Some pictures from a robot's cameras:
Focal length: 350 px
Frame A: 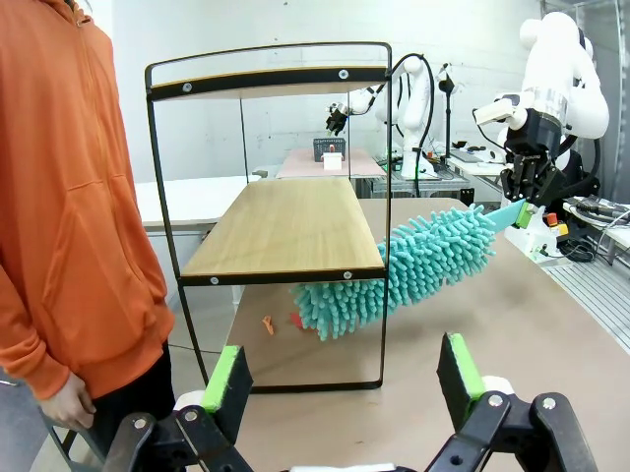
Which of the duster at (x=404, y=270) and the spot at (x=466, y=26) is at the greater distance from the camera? the spot at (x=466, y=26)
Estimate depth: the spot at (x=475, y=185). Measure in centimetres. approximately 197 cm
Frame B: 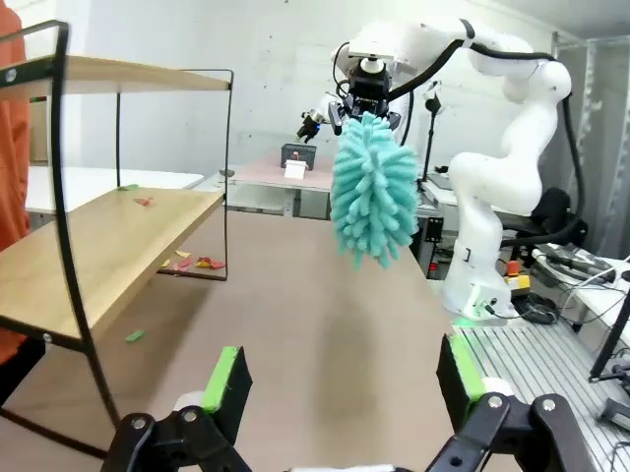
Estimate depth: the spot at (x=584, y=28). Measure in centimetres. approximately 205 cm
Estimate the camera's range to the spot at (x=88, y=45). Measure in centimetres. approximately 132 cm
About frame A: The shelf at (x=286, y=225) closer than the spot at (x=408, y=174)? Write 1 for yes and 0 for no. 1
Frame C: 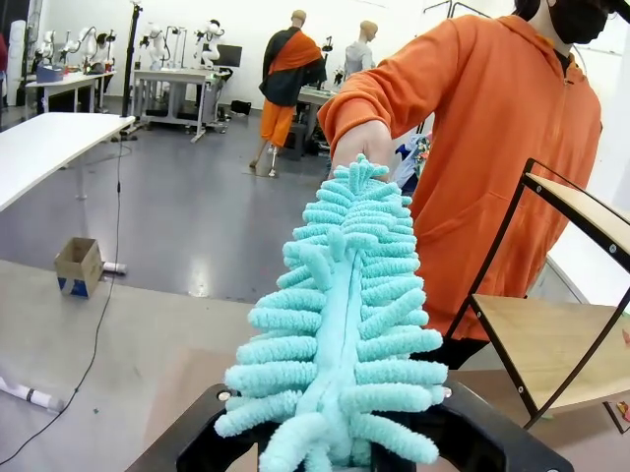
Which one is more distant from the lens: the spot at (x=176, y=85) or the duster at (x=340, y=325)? the spot at (x=176, y=85)
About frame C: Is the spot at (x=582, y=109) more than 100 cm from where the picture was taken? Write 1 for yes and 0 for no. 0
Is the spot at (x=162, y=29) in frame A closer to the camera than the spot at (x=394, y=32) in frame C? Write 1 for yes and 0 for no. 1
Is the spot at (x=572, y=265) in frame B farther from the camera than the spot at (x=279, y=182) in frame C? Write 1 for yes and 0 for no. 0
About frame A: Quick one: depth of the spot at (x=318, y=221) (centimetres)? approximately 45 cm
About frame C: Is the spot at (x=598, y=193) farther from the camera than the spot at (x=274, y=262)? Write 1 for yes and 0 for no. 0
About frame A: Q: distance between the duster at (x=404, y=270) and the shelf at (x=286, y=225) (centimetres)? approximately 15 cm
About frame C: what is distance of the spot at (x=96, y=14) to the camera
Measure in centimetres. approximately 380 cm
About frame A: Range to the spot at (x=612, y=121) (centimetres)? approximately 216 cm
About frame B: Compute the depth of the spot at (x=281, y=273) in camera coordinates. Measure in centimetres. approximately 67 cm
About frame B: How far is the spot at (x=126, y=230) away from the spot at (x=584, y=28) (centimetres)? approximately 364 cm
